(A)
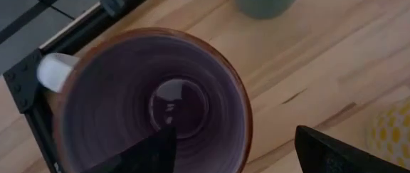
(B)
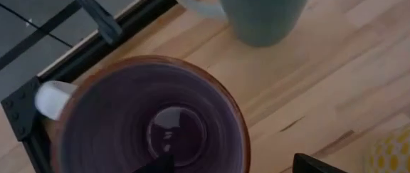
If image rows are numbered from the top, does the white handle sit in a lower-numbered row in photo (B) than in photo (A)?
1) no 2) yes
1

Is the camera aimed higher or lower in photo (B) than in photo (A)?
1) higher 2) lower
1

